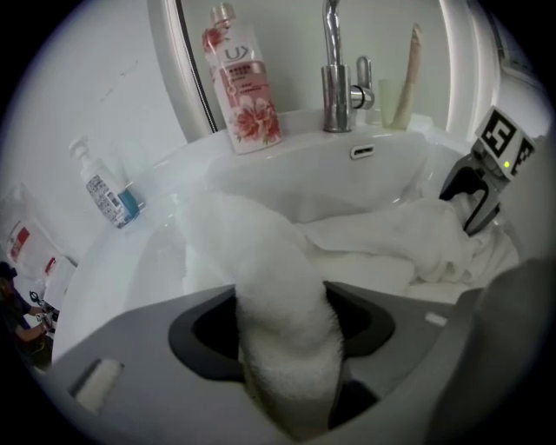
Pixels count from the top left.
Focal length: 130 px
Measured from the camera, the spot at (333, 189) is 7.1 in away.
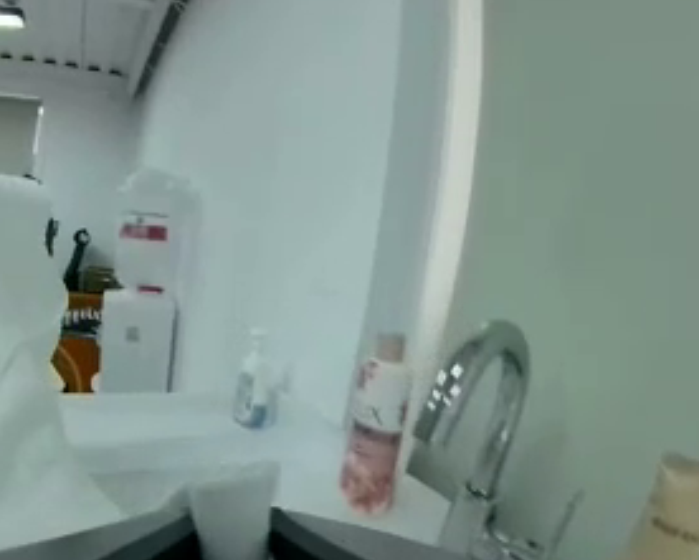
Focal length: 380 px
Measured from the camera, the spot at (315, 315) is 25.1 in away.
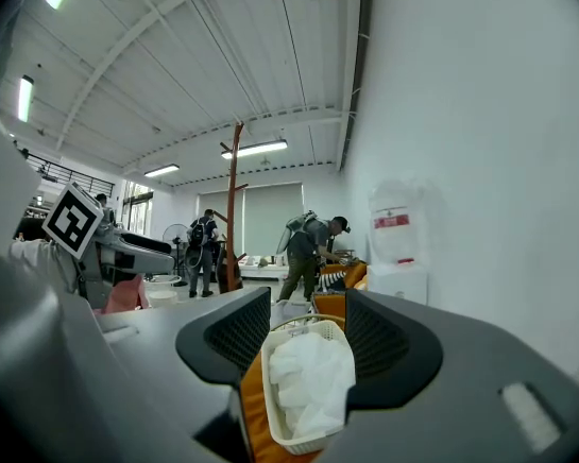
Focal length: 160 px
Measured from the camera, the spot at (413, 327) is 2.1 in away.
